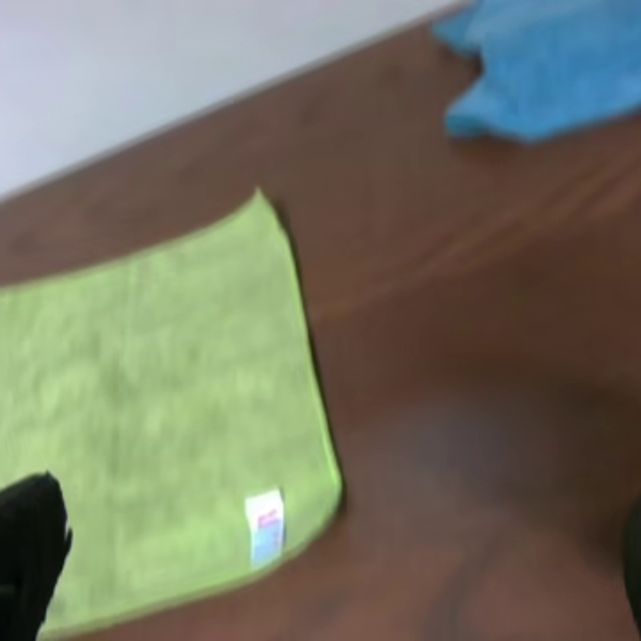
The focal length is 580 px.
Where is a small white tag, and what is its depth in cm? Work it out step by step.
Position in the image: (266, 504)
Endpoints: (263, 493), (271, 562)
Apparent size = √((271 - 263)² + (562 - 493)²) = 69 px
Actual size ≈ 4.0 cm
Depth = focal length × actual size / apparent size = 580 × 4.0 / 69 = 33.6 cm
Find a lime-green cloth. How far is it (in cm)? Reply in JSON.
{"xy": [139, 390], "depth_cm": 42.4}
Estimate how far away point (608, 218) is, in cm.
39.5
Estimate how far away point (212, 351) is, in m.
0.424
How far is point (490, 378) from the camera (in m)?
0.351
